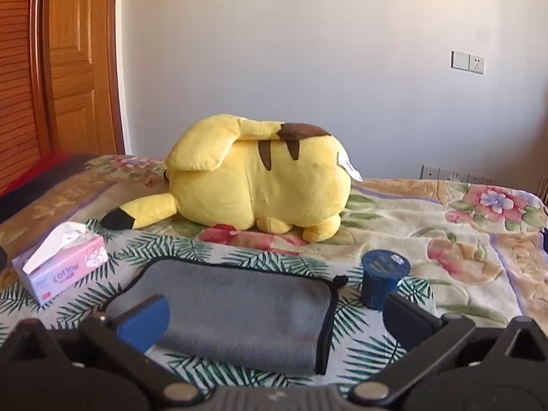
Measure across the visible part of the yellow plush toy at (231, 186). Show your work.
True size ≈ 21.4 cm
Edge pixels: (229, 225), (236, 116)
Size in the image = √((236 - 229)² + (225 - 116)²) = 109 px
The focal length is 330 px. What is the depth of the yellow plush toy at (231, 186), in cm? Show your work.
Depth = focal length · true size / size in the image = 330 · 21.4 / 109 = 64.8 cm
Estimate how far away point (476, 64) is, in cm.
116.2
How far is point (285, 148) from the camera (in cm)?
60.2
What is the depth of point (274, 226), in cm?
62.9
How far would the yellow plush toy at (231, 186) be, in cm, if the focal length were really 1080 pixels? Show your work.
Depth = focal length · true size / size in the image = 1080 · 21.4 / 109 = 212.0 cm
